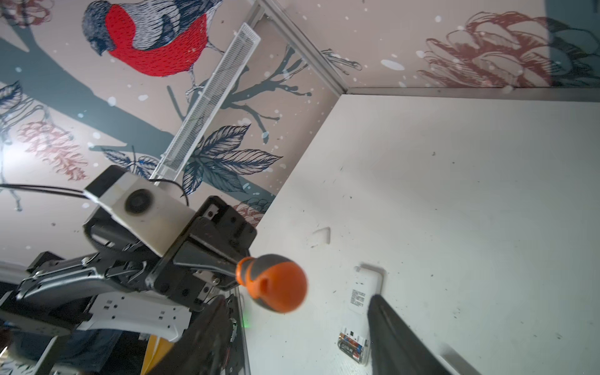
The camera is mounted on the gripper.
### What planar move lines the claw up with the orange-and-black screwdriver, no forward motion, in cm?
1 centimeter left, then 1 centimeter up

### I need the approach-axis distance from the fingertips to the batteries.
[A] 13 centimeters
[B] 21 centimeters
A

### Using the camera on my hand, how far up or down is the batteries from where I point?
[A] 27 centimeters down
[B] 27 centimeters up
A

### Should the hand be moved left or right to match up with the batteries?
[A] left
[B] right
B

### Does the white remote control lie left or right of the jaws?
[A] right
[B] left
A

